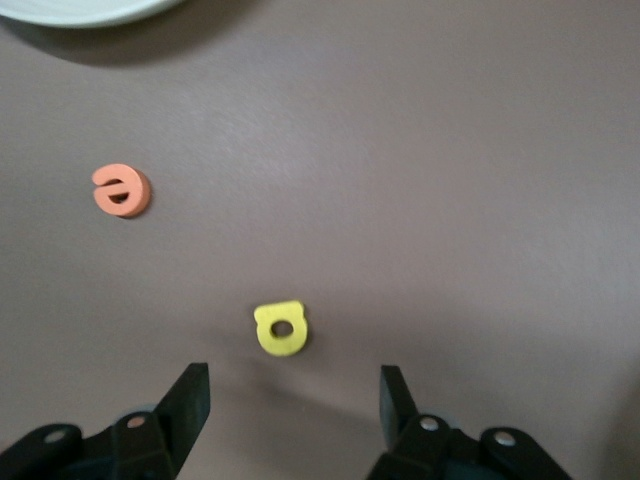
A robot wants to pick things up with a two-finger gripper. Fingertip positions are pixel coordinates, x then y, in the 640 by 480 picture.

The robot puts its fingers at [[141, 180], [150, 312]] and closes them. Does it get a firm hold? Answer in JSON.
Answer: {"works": false, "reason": "finger_hits_object"}

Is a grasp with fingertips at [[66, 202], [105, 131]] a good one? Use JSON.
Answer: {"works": false, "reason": "misses"}

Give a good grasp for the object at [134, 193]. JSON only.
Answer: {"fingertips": [[116, 236], [133, 145]]}

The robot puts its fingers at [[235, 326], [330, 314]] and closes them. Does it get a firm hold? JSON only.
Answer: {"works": true}

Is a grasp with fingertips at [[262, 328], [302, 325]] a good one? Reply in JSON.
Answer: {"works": false, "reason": "too_narrow"}

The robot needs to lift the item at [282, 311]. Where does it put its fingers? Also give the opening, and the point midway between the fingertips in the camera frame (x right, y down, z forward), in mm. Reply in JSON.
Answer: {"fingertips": [[236, 329], [328, 324]], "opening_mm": 46, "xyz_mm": [-20, 43, 194]}

